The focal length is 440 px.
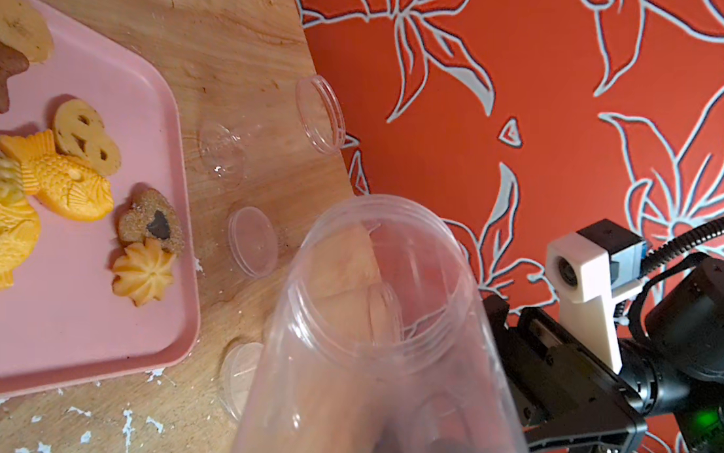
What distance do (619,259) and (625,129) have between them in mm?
469

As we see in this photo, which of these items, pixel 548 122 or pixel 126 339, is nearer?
pixel 126 339

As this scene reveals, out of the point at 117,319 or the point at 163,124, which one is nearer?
the point at 117,319

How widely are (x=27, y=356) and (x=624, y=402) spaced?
343mm

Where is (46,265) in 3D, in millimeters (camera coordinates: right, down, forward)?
(-182, 21, 255)

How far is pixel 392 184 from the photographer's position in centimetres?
78.7

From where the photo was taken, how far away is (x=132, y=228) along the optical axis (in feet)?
0.99

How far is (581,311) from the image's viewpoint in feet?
0.95

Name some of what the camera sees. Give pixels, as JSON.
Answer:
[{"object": "clear jar", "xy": [380, 406]}]

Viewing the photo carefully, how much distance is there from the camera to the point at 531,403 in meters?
0.31

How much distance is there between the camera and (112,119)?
12.76 inches

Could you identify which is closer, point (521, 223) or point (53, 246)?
point (53, 246)

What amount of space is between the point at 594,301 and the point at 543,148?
463 mm

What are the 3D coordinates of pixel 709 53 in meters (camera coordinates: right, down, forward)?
(0.472, -0.219, 0.595)

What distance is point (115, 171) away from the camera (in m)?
0.31

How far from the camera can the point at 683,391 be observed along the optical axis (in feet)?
1.09

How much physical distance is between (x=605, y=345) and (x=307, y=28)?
683 mm

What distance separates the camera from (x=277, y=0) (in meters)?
0.63
